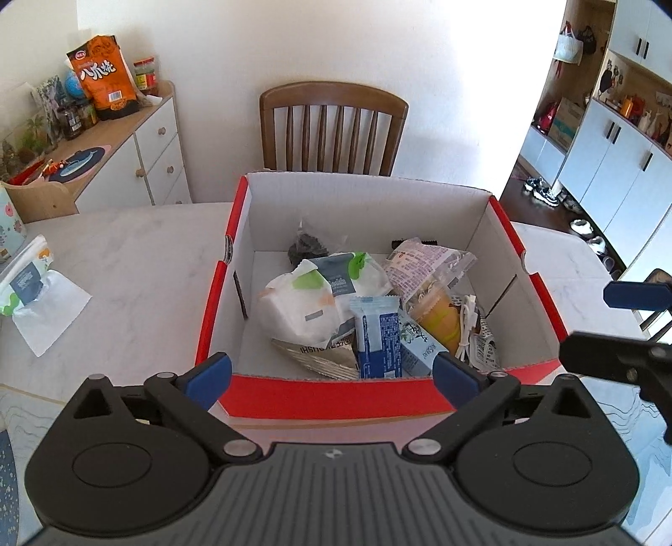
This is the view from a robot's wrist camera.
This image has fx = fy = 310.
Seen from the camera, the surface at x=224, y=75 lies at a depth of 75.9 centimeters.
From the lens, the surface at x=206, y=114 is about 85.2 centimeters away.
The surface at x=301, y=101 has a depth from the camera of 81.6 centimeters.
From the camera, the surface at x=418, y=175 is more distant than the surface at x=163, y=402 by 102.0 centimeters.
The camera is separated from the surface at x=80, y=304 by 29.0 centimeters.
